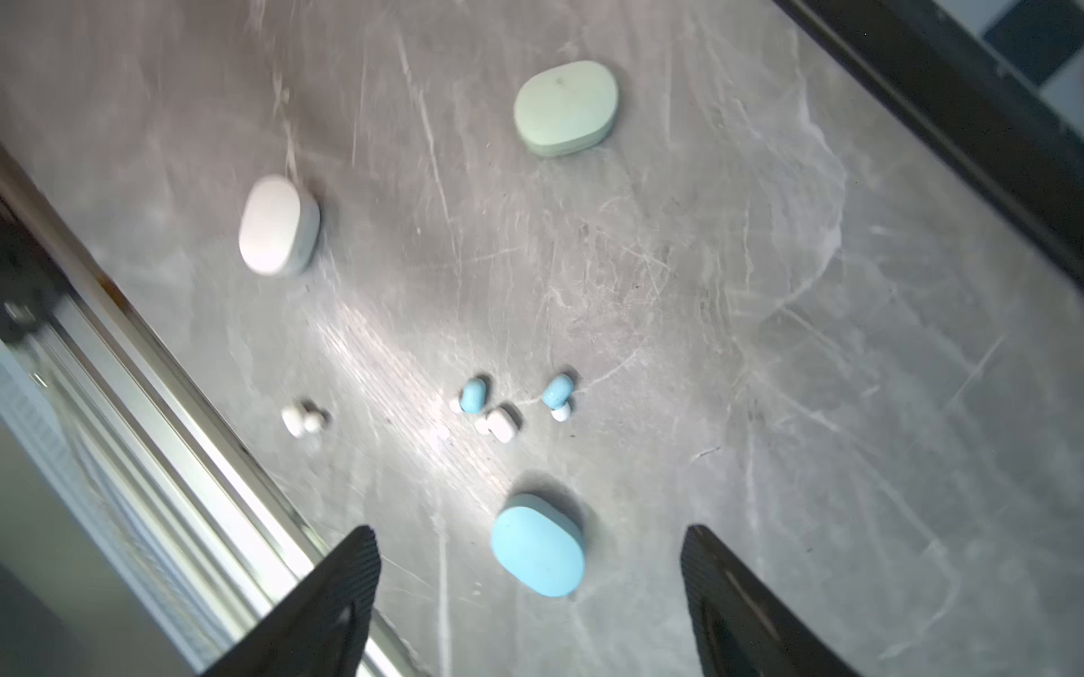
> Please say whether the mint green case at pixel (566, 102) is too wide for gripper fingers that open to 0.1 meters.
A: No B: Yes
A
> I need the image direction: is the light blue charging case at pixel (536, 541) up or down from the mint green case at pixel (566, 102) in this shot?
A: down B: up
A
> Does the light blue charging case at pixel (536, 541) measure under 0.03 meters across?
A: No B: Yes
A
